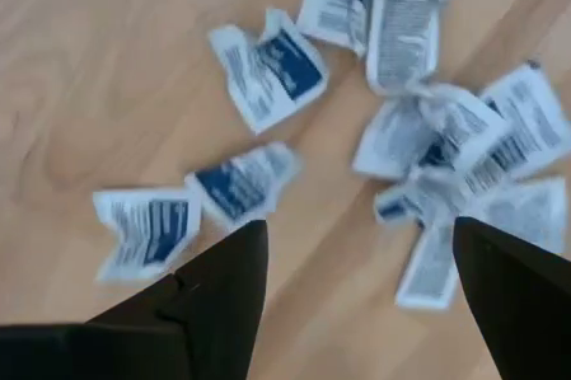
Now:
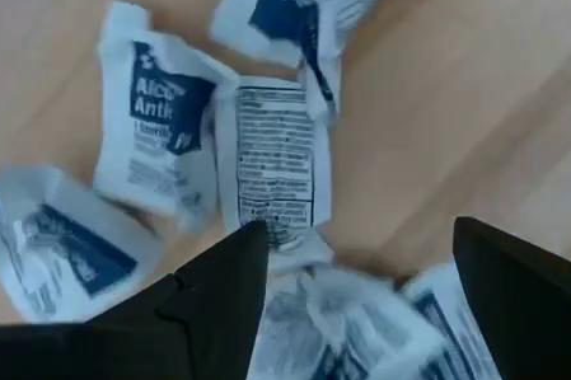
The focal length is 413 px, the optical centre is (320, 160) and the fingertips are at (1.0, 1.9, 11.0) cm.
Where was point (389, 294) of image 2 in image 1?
[473, 96]
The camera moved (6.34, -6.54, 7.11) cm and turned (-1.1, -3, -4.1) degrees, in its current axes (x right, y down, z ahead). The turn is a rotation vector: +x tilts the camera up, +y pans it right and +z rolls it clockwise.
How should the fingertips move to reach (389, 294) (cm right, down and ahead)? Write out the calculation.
Same point in image 1: (473, 96)
Lens distortion: small
Without the rotation = (473, 96) rotated by (1.1, 3, 4.1) degrees = (503, 99)
Parallax in y = 99 − 294 = -195 px
Pixels from centre = 99 − 160 = -61 px
Depth = (focal length × move down − pixels from centre × move ahead) / parallax = (413 × (-6.54) − (-61) × 7.11) / (-195) = (-2701.02 − (-433.71)) / (-195) = -2267.31 / (-195) = 11.6 cm
Right of the camera = (x − centre x) × depth / focal length = (389 − 320) × 11.6 / 413 = 1.9 cm
Down from the camera = (y − centre y) × depth / focal length = (294 − 160) × 11.6 / 413 = 3.8 cm
From the fingertips = (right, down, depth) − fingertips = (1.9, 3.8, 11.6) − (1.0, 1.9, 11.0) = (0.9, 1.9, 0.6) cm
Would the fingertips close on that exact spot? no
